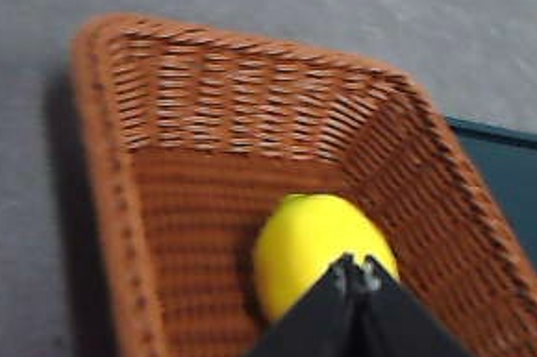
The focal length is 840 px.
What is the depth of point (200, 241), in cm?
37.8
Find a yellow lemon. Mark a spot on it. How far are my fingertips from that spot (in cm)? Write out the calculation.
Where the fingertips would meet: pixel (356, 283), depth ≈ 13.3 cm
Yellow lemon: pixel (312, 228), depth ≈ 34.0 cm
Forward = object depth − fingertip depth = 34.0 − 13.3 = 20.7 cm
Right of the fingertips ≈ -1.8 cm
Down from the fingertips ≈ 2.0 cm
Distance = √(forward² + right² + down²) = √(20.7² + (-1.8)² + 2.0²) = 20.9 cm
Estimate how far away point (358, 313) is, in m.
0.111
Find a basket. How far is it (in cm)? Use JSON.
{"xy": [208, 123], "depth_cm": 42.6}
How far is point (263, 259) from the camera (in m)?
0.345
